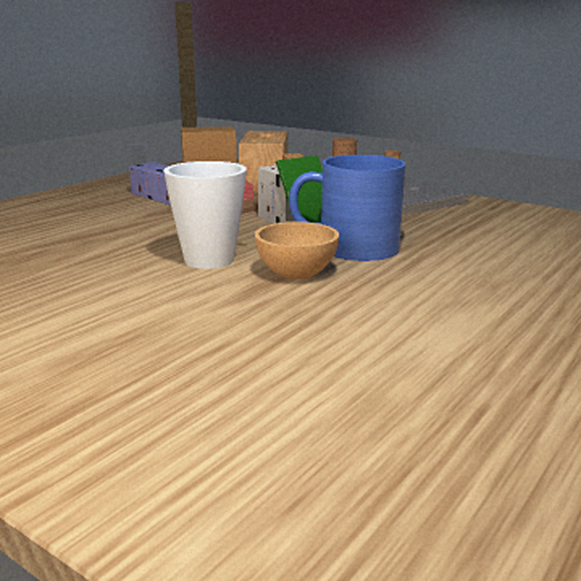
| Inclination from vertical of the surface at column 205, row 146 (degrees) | 0 |
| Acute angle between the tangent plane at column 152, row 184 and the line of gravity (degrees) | 0 |
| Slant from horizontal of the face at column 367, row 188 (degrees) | 90 |
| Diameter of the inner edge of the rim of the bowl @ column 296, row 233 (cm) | 7.5 |
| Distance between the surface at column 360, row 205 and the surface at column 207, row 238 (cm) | 16.1 |
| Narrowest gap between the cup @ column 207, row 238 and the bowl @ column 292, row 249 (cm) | 2.4 |
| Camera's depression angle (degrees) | 22 |
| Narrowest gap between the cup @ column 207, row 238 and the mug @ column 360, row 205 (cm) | 6.1 |
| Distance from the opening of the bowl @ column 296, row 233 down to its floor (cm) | 3.9 |
